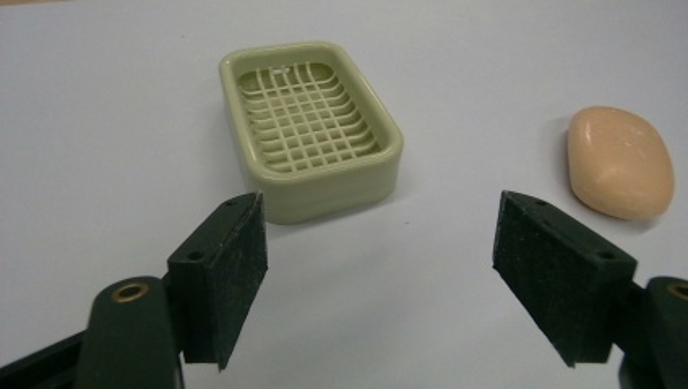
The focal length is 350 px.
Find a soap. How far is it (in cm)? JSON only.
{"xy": [620, 162], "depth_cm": 20.3}
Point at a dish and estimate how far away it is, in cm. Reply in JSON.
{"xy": [310, 127], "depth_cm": 21.1}
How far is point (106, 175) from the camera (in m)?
0.198
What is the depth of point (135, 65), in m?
0.265
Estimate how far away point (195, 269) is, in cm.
6.7
